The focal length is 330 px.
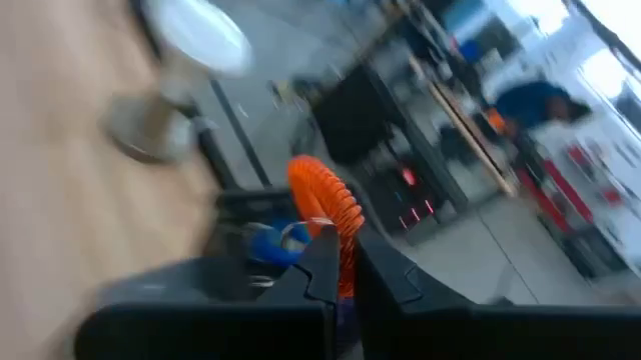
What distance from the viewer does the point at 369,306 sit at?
78 mm

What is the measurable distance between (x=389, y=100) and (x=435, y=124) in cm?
51.7

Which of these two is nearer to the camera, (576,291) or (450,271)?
(450,271)

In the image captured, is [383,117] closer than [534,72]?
Yes

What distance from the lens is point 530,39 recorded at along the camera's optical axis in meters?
3.24

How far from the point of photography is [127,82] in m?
0.43

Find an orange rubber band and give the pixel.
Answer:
(326, 208)

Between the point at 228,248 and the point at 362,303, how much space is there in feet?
0.39

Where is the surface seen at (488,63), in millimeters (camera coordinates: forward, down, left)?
(3207, -1194, -1708)

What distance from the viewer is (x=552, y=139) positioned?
330.8 cm

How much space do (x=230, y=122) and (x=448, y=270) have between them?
2042mm

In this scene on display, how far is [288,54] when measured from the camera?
3189 millimetres

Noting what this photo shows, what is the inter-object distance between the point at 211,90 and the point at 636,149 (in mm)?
3919

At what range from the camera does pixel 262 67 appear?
2704 millimetres

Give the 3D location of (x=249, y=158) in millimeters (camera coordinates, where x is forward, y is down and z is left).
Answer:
(1991, -150, 414)

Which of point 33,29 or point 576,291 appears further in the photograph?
point 576,291

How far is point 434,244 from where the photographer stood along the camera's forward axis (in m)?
2.73

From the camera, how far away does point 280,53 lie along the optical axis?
3081 millimetres
